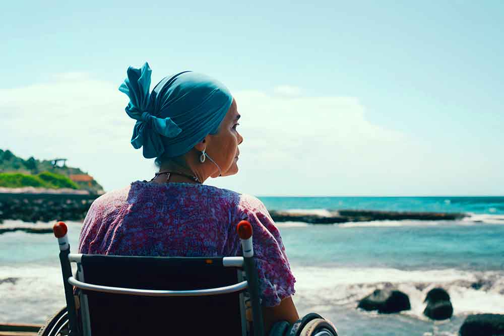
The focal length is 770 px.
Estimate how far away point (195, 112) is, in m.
1.744
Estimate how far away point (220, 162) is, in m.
1.837
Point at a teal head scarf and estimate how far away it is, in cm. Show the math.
Location: (173, 110)
Endpoints: (128, 115), (231, 104)
Size in pixels = sqrt((231 - 128)^2 + (115 - 104)^2) = 104 px
Physical size ≈ 23.7 cm
Distance = focal length * physical size / size in pixels = 770 * 23.7 / 104 = 175.5 cm
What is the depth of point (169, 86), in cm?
178.5
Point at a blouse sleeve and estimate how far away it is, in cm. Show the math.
Location: (268, 254)
Endpoints: (253, 197), (278, 304)
Size in pixels = sqrt((278 - 253)^2 + (304 - 197)^2) = 110 px
Physical size ≈ 23.4 cm
Distance = focal length * physical size / size in pixels = 770 * 23.4 / 110 = 163.8 cm
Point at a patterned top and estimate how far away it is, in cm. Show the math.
Location: (187, 229)
Endpoints: (89, 209), (284, 249)
Size in pixels = sqrt((284 - 89)^2 + (249 - 209)^2) = 199 px
Physical size ≈ 42.7 cm
Distance = focal length * physical size / size in pixels = 770 * 42.7 / 199 = 165.2 cm
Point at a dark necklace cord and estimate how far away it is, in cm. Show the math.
Location: (178, 174)
Endpoints: (155, 173), (201, 182)
Size in pixels = sqrt((201 - 155)^2 + (182 - 173)^2) = 47 px
Physical size ≈ 10.7 cm
Distance = focal length * physical size / size in pixels = 770 * 10.7 / 47 = 175.3 cm
